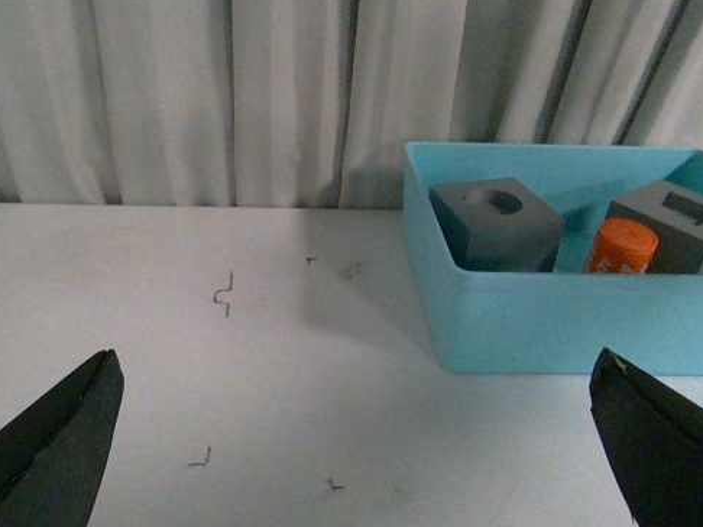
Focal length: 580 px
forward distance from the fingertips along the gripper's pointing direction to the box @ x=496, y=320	256 mm.
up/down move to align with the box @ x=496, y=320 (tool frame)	Down by 196 mm.
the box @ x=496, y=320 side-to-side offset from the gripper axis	Right by 142 mm.
